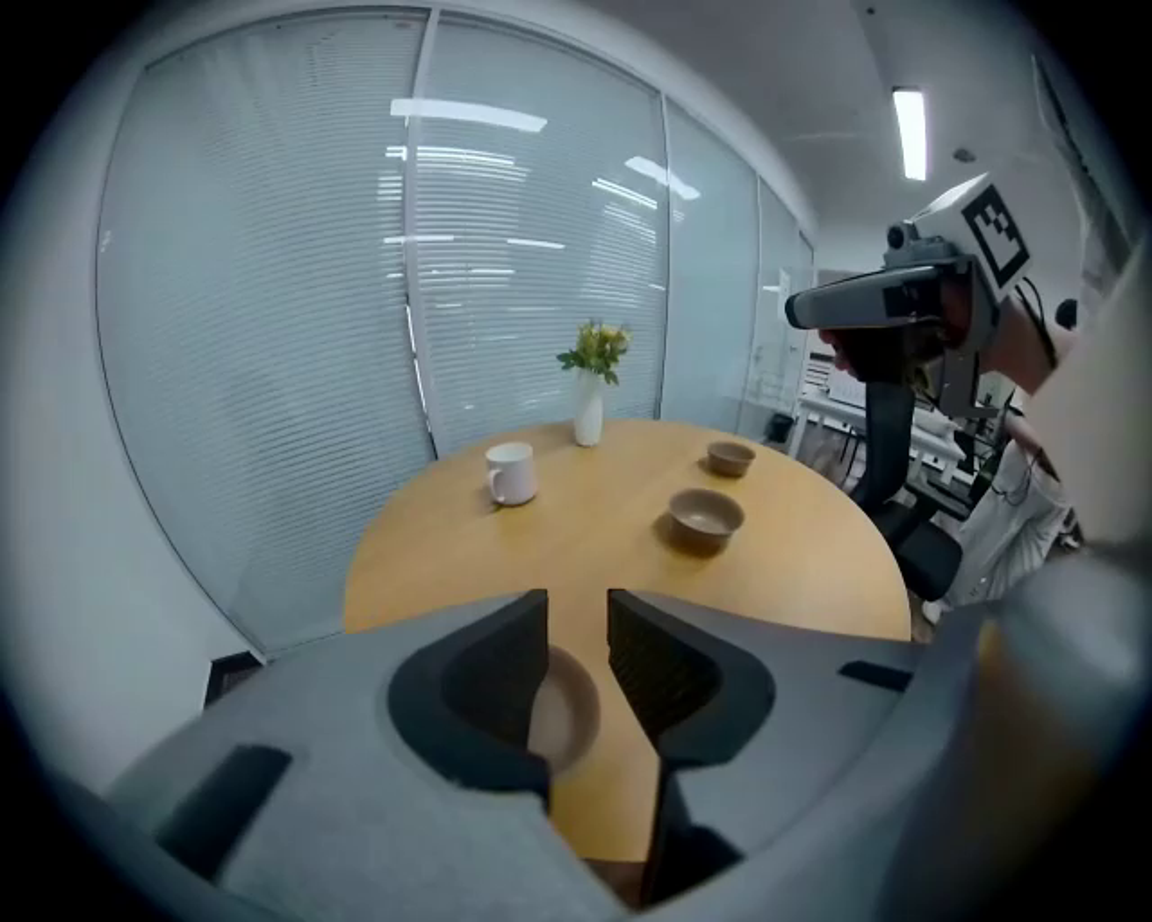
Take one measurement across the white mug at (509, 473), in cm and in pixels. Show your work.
True size ≈ 7.6 cm
Edge pixels: (487, 475), (532, 472)
Size in the image = √((532 - 487)² + (475 - 472)²) = 45 px
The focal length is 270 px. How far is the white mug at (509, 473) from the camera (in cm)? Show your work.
Depth = focal length · true size / size in the image = 270 · 7.6 / 45 = 45.6 cm
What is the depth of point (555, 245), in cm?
80.1
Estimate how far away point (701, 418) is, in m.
1.659
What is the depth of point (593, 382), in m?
0.655
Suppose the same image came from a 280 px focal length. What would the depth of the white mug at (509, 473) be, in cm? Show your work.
Depth = focal length · true size / size in the image = 280 · 7.6 / 45 = 47.3 cm
